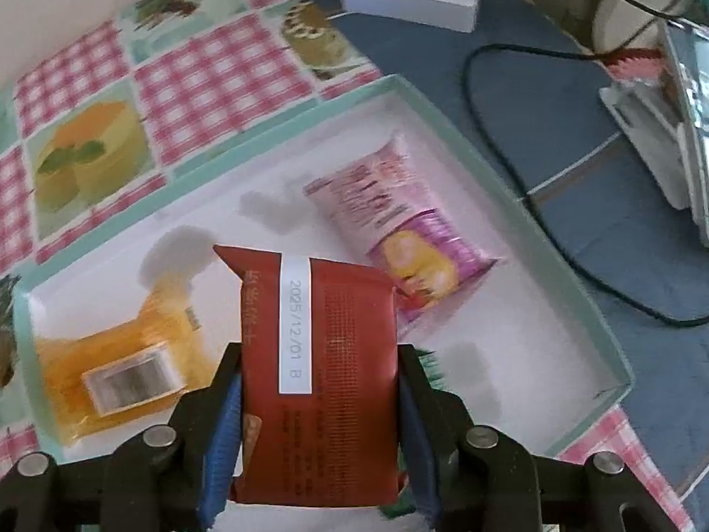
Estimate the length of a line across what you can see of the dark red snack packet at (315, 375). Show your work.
Real span ≈ 3.8 cm
Endpoints: (241, 378), (396, 373)
Span in the image = √((396 - 241)² + (378 - 373)²) = 155 px
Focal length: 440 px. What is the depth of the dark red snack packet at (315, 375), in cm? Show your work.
Depth = focal length × real span / span in the image = 440 × 3.8 / 155 = 10.8 cm
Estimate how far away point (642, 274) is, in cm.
21.4
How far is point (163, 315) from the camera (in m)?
0.207
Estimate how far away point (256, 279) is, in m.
0.113
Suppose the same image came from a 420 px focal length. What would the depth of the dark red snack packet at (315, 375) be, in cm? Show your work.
Depth = focal length × real span / span in the image = 420 × 3.8 / 155 = 10.3 cm
